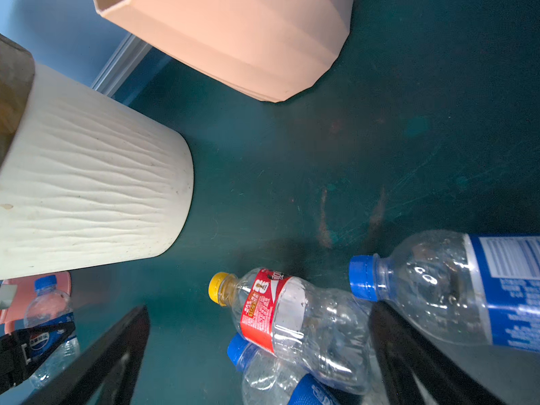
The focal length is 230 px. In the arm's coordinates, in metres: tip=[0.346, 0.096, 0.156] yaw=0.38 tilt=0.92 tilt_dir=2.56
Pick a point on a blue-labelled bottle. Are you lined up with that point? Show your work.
Blue-labelled bottle: pixel (276, 383)
Where the gripper would land if lowered straight down: (344, 277)
Error right in the image ≈ -0.051 m
Error up in the image ≈ -0.077 m
Image right, in the arm's axes = (cos(yaw), sin(yaw)) = (cos(0.38), sin(0.38)) = (0.929, 0.371)
Image up, in the arm's axes = (-sin(yaw), cos(yaw)) = (-0.371, 0.929)
Move = error right * image right + error up * image up = -0.051 * (0.929, 0.371) + (-0.077) * (-0.371, 0.929) = (-0.019, -0.090) m
New position = tip + move = (0.346, 0.096) + (-0.019, -0.090) = (0.327, 0.006) m
Distance to move = sqrt((-0.019)^2 + (-0.090)^2) = 0.092 m
Lined up (within 0.02 m)? 0.092 >= 0.02, so no
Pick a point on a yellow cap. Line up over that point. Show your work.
Yellow cap: pixel (218, 279)
Where the gripper would land if lowered straight down: (344, 277)
Error right in the image ≈ -0.121 m
Error up in the image ≈ -0.006 m
Image right, in the arm's axes = (cos(yaw), sin(yaw)) = (cos(0.38), sin(0.38)) = (0.929, 0.371)
Image up, in the arm's axes = (-sin(yaw), cos(yaw)) = (-0.371, 0.929)
Move = error right * image right + error up * image up = -0.121 * (0.929, 0.371) + (-0.006) * (-0.371, 0.929) = (-0.110, -0.050) m
New position = tip + move = (0.346, 0.096) + (-0.110, -0.050) = (0.236, 0.046) m
Distance to move = sqrt((-0.110)^2 + (-0.050)^2) = 0.121 m
Lined up before moving (within 0.02 m)? 0.121 >= 0.02, so no
